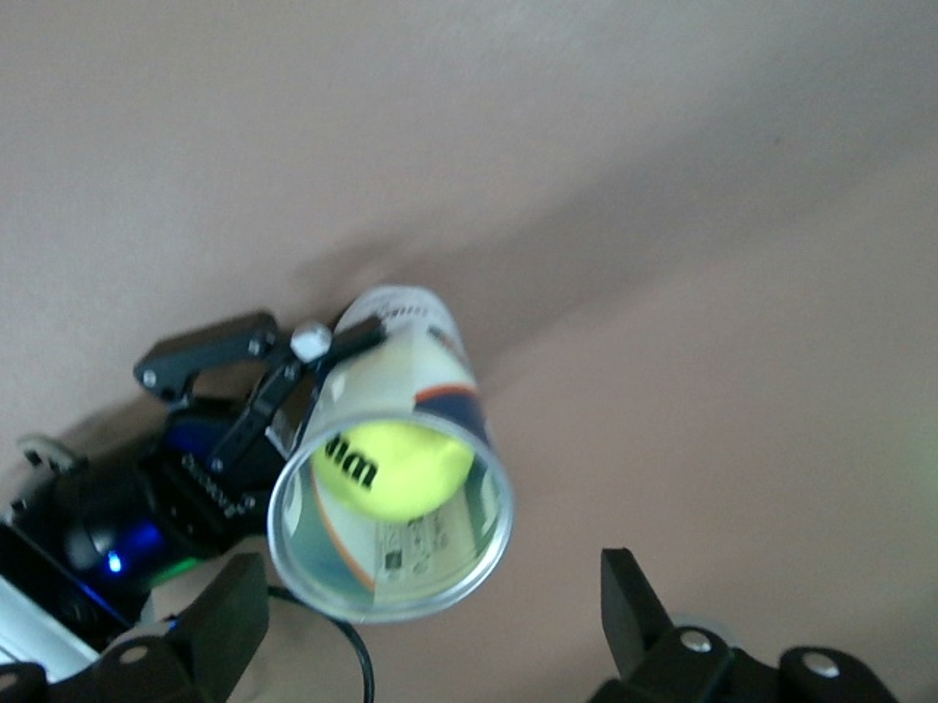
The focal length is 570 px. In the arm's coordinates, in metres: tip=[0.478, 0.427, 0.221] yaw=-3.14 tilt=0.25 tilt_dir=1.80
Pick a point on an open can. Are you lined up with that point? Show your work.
Open can: pixel (389, 478)
Where the gripper would land: (433, 450)
Error right in the picture ≈ -0.018 m
Error up in the picture ≈ -0.011 m
Picture right, in the arm's axes = (cos(yaw), sin(yaw)) = (cos(-3.14), sin(-3.14)) = (-1.000, -0.002)
Picture up, in the arm's axes = (-sin(yaw), cos(yaw)) = (0.002, -1.000)
Move = error right * picture right + error up * picture up = -0.018 * (-1.000, -0.002) + (-0.011) * (0.002, -1.000) = (0.018, 0.011) m
Goal = tip + move = (0.478, 0.427) + (0.018, 0.011) = (0.496, 0.438) m
Distance to move = sqrt(0.018^2 + 0.011^2) = 0.021 m
Lined up (within 0.02 m)? 0.021 >= 0.02, so no
